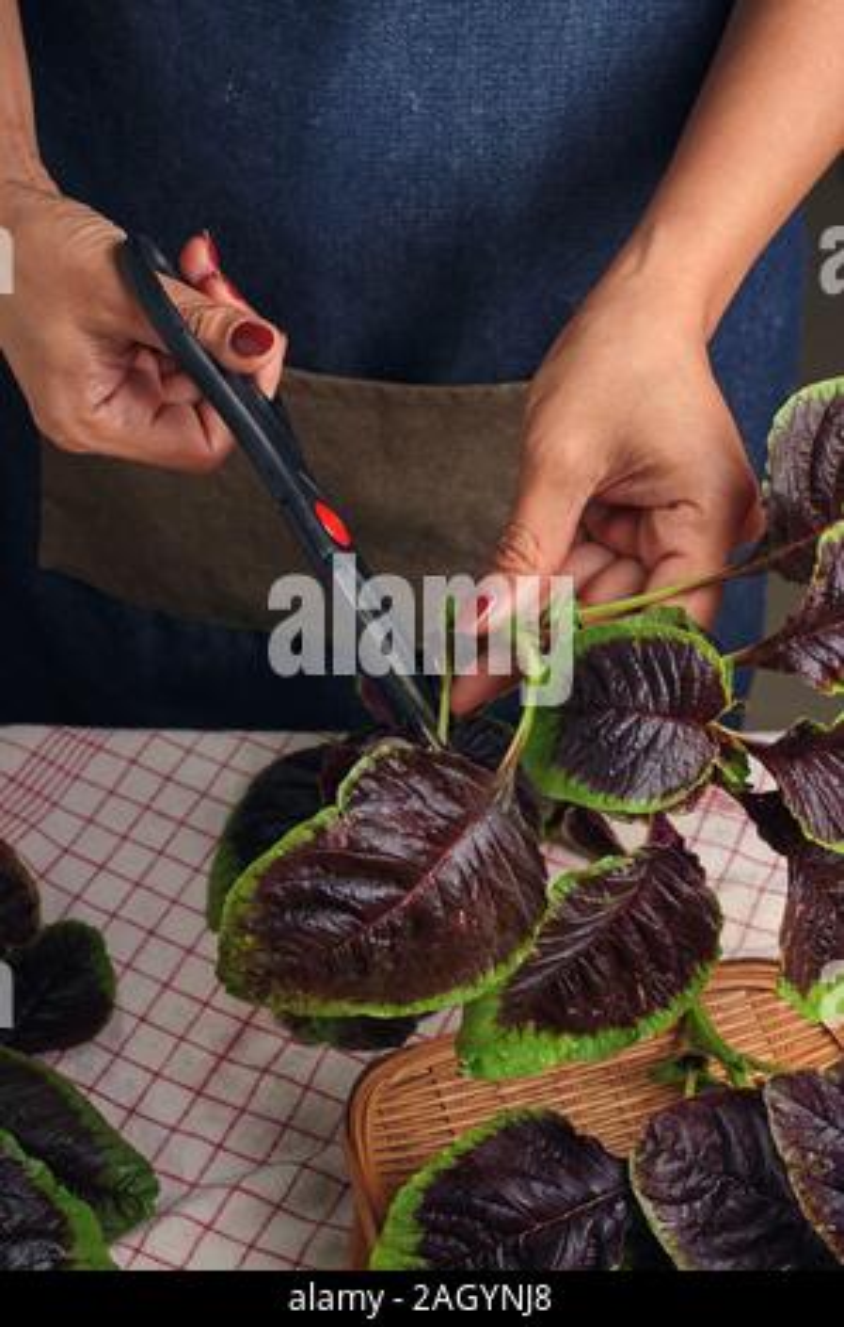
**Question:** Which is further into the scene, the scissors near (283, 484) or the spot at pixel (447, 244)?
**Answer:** Depth comparison of the scissors near (283, 484) and the spot at pixel (447, 244): the farther is the spot at pixel (447, 244).

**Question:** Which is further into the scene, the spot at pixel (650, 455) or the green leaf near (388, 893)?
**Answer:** Depth comparison of the spot at pixel (650, 455) and the green leaf near (388, 893): the farther is the spot at pixel (650, 455).

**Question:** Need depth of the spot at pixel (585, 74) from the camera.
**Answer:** Measured from the camera, the spot at pixel (585, 74) is 119.6 cm away.

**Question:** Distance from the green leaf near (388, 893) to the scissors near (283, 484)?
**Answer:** The real-world distance between the scissors near (283, 484) and the green leaf near (388, 893) is approximately 15.2 cm.

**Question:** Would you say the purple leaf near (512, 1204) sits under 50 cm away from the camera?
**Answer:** no

